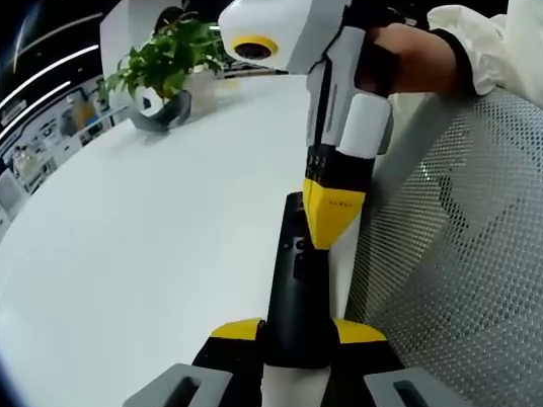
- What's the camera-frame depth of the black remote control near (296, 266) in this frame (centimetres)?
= 13.7
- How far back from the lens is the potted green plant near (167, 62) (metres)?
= 0.425
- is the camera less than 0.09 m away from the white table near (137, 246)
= No
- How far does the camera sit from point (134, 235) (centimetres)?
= 20.7
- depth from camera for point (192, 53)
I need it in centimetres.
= 44.0
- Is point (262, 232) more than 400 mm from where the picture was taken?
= No
